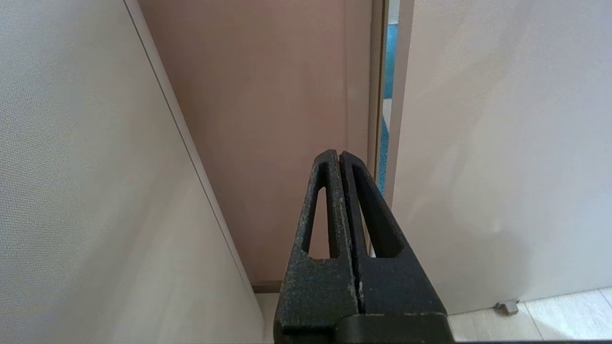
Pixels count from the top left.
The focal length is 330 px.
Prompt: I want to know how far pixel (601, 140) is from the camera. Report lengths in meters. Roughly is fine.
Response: 0.48

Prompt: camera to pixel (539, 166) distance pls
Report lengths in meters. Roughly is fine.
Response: 0.50

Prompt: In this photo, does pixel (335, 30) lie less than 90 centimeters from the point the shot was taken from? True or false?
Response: True

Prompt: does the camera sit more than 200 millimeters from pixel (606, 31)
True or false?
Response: True

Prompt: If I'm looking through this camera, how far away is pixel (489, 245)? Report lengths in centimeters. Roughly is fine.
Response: 62

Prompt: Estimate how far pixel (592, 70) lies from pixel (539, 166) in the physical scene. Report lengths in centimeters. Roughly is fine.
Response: 15

